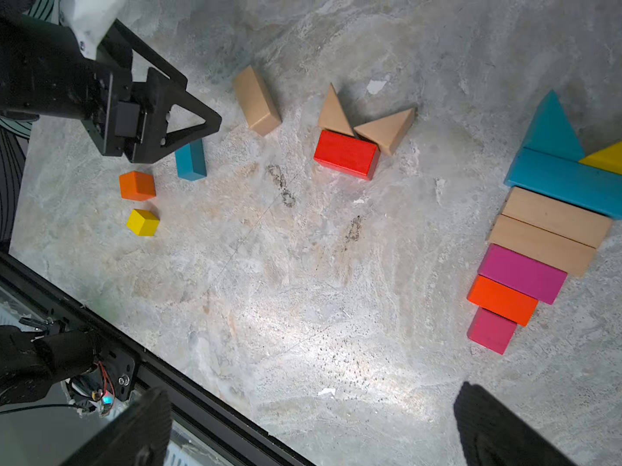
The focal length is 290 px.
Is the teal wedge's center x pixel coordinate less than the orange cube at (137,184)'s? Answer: no
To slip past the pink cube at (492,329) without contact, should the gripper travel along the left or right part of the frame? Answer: left
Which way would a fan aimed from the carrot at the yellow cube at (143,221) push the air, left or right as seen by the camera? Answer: left
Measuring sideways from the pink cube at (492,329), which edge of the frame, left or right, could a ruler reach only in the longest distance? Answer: left
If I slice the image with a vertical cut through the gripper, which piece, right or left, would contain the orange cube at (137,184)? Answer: left
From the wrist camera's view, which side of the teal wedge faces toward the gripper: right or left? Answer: left
